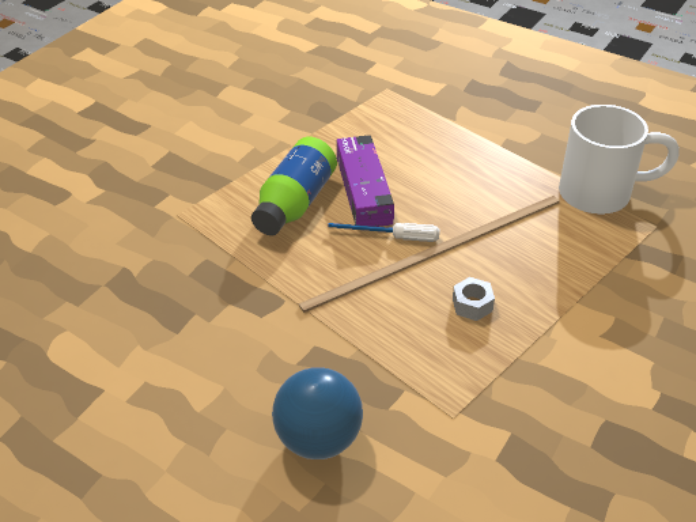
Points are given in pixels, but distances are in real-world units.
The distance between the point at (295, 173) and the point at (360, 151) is 8.7 centimeters.
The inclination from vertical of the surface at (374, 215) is 0°.
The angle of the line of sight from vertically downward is 46°.
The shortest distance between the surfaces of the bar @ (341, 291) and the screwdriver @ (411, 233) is 0.4 centimeters.
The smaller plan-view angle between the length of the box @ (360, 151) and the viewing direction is 9°.
